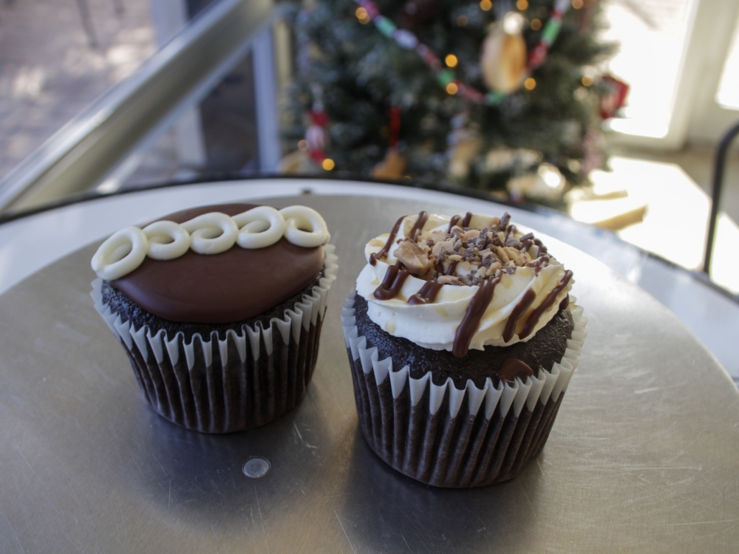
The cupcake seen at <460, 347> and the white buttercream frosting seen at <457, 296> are 14 mm apart.
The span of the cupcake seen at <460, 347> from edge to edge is 68 mm.
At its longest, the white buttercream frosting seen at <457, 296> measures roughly 59 mm.
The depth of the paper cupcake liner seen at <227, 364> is 293 mm.
